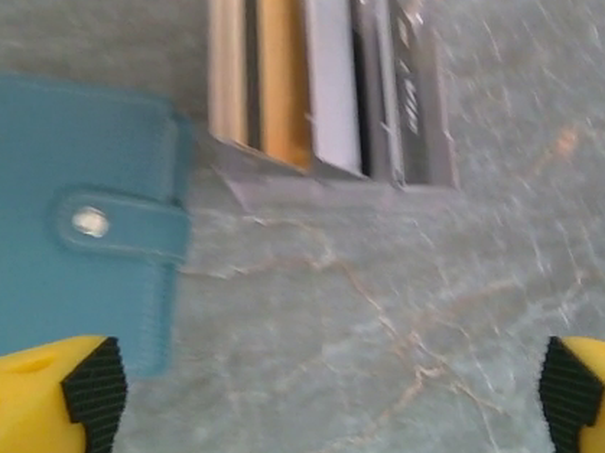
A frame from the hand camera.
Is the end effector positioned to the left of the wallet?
No
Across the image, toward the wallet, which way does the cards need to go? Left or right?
left
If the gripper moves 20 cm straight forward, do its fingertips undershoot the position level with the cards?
No
